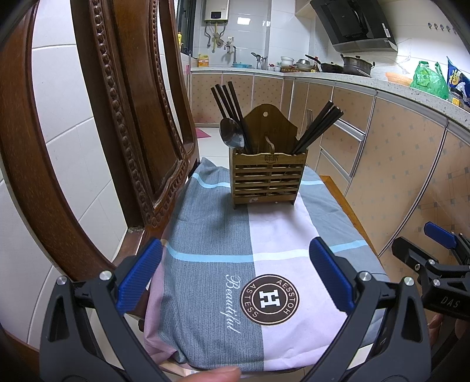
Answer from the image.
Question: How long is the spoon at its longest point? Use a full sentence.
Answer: The estimated length of the spoon is 0.048 meters.

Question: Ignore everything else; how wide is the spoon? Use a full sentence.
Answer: The spoon measures 0.034 meters across.

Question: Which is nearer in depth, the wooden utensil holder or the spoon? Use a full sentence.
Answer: Depth-wise, of the wooden utensil holder and the spoon, the nearer is the spoon.

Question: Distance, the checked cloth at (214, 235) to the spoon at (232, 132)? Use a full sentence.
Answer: Between the checked cloth and the spoon, the distance is 0.179 meters.

